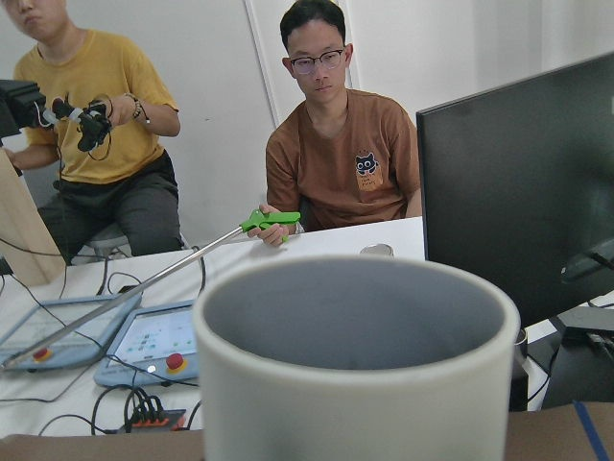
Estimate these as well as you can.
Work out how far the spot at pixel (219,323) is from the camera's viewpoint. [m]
roughly 0.131 m
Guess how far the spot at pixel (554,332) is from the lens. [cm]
roughly 69.8 cm
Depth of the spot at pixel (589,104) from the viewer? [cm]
roughly 44.8 cm
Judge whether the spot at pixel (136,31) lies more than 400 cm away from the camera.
no
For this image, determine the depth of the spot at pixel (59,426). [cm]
roughly 77.2 cm
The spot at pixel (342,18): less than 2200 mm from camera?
yes
